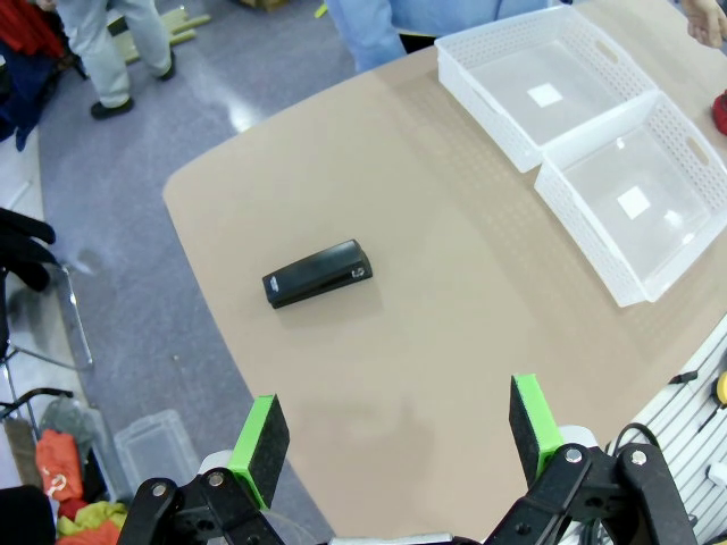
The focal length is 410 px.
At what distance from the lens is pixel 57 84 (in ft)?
6.313

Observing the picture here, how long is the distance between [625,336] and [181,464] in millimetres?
1396

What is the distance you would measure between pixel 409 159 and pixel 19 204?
222.3 centimetres

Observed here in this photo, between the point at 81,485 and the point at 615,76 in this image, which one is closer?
the point at 615,76

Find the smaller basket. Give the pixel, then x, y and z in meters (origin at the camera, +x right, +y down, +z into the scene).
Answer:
(476, 102), at (0.147, -0.231, 0.495)

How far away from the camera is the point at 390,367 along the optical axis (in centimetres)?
44.0

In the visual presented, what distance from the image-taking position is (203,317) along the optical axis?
1.414 metres

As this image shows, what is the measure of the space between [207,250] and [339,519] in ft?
1.167

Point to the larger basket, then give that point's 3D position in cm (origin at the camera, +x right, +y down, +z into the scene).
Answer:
(579, 239), at (26.3, -4.9, 45.6)

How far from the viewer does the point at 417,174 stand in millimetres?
510

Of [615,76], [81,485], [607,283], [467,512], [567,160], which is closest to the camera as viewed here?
[467,512]

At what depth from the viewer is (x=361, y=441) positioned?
0.417 m

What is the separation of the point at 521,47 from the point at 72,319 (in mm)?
1800

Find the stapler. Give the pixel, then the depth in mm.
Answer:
(319, 274), 430 mm

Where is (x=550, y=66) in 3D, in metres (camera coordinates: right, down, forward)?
(0.302, -0.346, 0.562)

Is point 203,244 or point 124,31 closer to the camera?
point 203,244

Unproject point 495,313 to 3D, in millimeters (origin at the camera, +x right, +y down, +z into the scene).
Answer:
(149, 40, 452)

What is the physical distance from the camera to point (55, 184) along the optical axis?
1.658m

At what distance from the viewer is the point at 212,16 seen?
1953 millimetres

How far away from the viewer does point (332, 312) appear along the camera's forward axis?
0.461m
